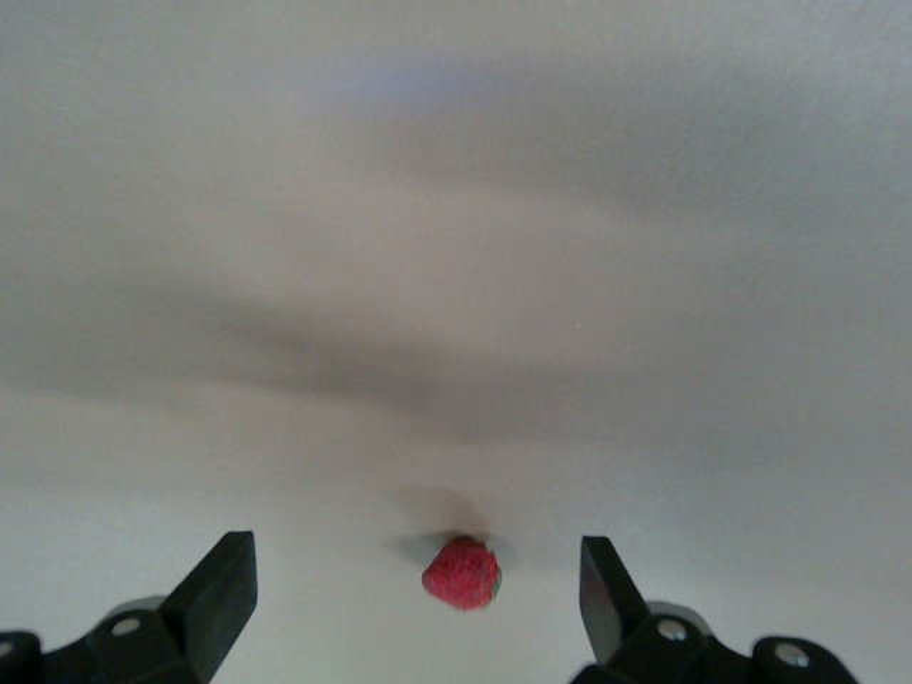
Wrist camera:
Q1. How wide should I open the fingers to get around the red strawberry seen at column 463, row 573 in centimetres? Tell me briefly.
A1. That'd be about 3.1 cm.

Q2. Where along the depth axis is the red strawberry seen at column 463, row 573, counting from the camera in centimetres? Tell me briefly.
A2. The depth is 25.3 cm.

